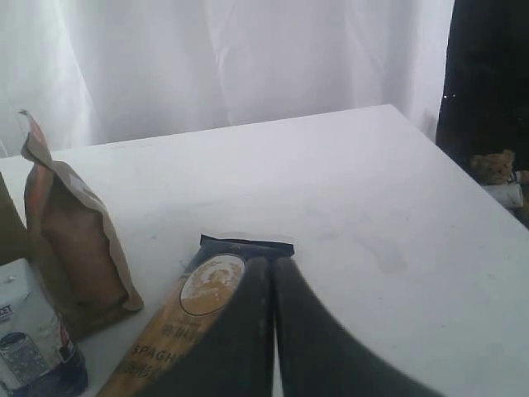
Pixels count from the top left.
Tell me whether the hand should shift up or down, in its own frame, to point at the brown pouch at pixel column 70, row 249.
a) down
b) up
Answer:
a)
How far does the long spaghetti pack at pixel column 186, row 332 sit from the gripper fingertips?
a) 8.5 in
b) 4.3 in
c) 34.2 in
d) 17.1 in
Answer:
a)
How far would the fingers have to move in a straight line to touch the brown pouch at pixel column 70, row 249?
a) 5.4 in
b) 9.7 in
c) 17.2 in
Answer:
b)
